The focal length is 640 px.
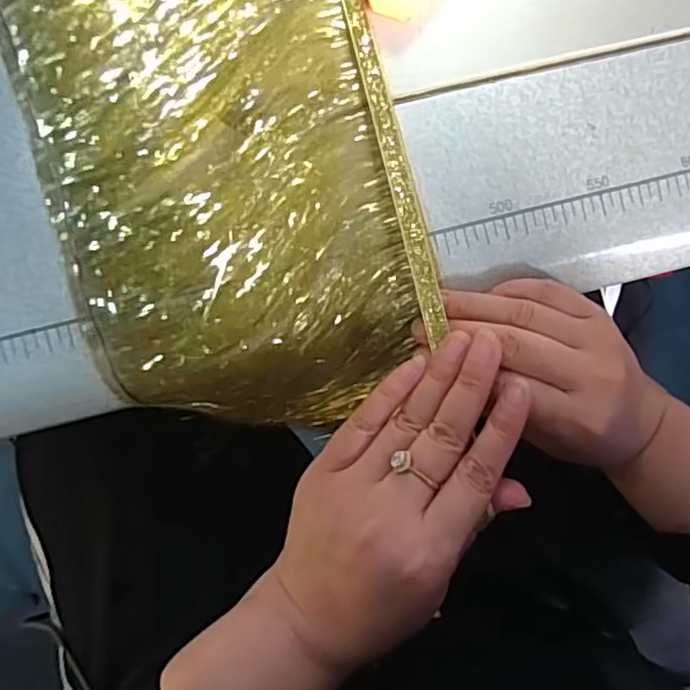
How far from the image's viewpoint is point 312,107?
12.05 inches

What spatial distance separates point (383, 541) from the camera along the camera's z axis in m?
0.256

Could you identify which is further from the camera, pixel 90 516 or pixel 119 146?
pixel 90 516

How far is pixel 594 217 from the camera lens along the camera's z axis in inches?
11.85

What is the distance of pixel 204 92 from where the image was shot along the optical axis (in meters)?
0.312

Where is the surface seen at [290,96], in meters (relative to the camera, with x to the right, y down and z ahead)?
(-0.024, -0.119, 0.307)

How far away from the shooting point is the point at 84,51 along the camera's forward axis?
0.316m

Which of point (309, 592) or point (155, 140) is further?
point (155, 140)

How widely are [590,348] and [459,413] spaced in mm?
68

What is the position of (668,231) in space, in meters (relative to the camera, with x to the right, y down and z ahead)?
(0.164, -0.058, 0.299)

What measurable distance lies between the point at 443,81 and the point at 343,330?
0.430 ft

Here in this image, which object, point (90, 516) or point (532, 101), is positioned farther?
point (90, 516)

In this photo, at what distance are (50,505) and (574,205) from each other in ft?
1.209

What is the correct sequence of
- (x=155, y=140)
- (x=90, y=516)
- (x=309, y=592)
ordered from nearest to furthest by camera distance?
(x=309, y=592)
(x=155, y=140)
(x=90, y=516)

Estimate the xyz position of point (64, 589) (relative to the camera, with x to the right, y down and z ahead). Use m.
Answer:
(-0.174, 0.155, 0.451)

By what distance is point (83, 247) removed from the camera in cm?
32.3

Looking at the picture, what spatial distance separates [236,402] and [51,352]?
0.087m

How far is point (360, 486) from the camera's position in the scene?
271 millimetres

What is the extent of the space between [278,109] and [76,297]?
130 millimetres

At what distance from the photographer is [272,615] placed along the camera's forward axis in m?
0.294

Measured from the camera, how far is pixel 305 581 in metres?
0.287

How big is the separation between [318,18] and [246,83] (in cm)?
4.7

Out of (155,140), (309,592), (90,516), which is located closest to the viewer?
(309,592)
